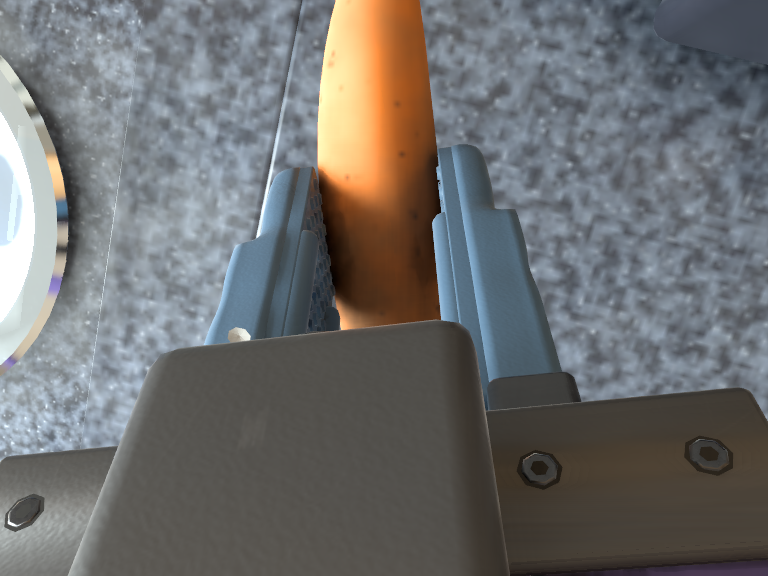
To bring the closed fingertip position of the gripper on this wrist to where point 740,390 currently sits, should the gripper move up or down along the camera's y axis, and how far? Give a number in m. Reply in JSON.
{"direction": "down", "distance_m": 0.033}

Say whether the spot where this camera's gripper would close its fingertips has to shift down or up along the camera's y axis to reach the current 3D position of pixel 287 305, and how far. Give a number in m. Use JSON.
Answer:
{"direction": "down", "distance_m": 0.025}

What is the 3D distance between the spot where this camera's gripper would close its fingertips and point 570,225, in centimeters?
19.3

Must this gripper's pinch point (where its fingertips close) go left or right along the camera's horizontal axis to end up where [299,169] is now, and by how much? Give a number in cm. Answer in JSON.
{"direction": "left", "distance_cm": 2.0}

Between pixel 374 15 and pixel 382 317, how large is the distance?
6.9cm

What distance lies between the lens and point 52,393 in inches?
14.62

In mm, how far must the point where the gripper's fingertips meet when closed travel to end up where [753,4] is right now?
159

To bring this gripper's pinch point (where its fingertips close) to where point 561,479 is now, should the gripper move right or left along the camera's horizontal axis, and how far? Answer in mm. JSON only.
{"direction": "right", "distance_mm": 19}

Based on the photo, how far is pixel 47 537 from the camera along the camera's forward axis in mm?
71

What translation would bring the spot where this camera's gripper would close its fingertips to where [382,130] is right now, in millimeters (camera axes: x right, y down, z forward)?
(0, -14, -18)

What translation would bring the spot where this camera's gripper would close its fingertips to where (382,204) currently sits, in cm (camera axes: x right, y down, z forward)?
(0.0, 0.2, -1.5)

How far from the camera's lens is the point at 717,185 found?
31.3 cm

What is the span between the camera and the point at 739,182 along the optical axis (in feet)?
1.021

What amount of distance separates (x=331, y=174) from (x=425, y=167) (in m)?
0.022

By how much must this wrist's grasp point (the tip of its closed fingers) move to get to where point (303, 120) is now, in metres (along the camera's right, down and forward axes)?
(-0.043, -0.067, 0.169)

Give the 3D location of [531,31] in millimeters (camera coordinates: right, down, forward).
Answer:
(74, -128, 307)

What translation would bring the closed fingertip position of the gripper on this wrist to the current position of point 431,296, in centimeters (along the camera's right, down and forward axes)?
(1.2, 2.3, -0.6)

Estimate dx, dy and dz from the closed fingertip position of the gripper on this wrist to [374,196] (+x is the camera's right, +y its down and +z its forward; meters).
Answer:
(-0.002, 0.000, -0.015)

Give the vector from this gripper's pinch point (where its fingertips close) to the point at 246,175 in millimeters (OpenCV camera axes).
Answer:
(-75, -40, 178)

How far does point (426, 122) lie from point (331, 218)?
0.032 metres
